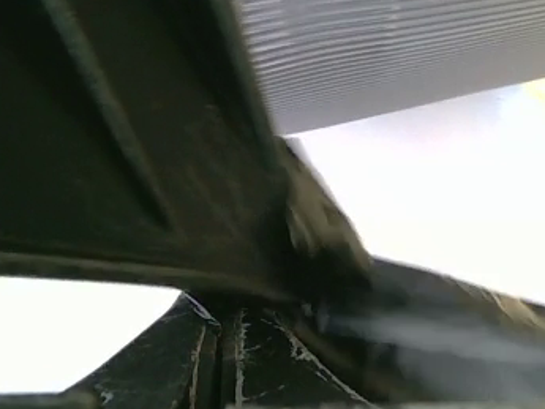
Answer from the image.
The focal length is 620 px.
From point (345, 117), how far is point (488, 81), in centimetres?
11
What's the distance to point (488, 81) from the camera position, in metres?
0.45
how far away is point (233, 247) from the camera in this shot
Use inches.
4
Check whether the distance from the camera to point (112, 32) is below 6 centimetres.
No.
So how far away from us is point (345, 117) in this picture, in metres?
0.43
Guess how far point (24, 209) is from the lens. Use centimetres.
8
